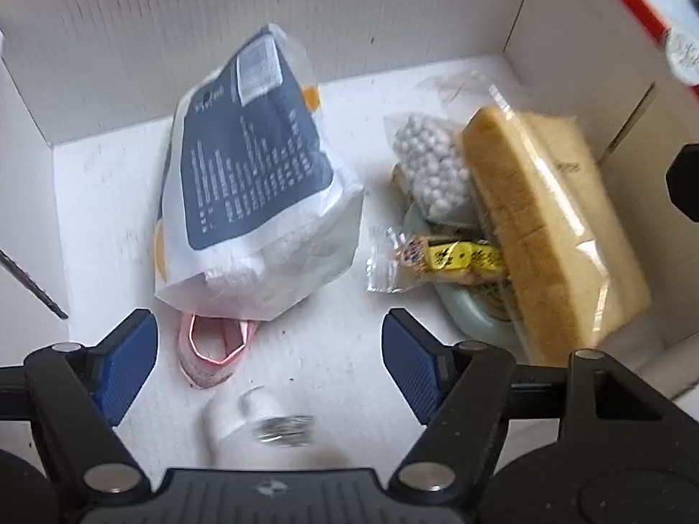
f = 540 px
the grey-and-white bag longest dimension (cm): 12.3
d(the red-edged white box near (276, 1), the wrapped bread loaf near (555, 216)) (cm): 15.2
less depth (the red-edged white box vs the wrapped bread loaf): wrapped bread loaf
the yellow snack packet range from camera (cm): 19.9
